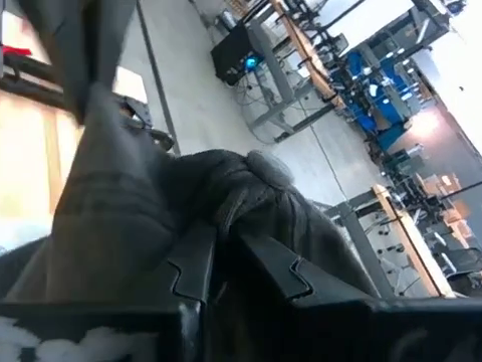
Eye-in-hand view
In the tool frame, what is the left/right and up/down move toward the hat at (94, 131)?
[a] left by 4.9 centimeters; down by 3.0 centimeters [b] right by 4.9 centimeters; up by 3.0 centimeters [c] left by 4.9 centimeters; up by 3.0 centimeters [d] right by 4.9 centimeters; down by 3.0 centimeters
[c]
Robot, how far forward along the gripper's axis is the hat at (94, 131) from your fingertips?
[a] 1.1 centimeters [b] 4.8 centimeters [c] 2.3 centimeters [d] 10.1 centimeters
[c]
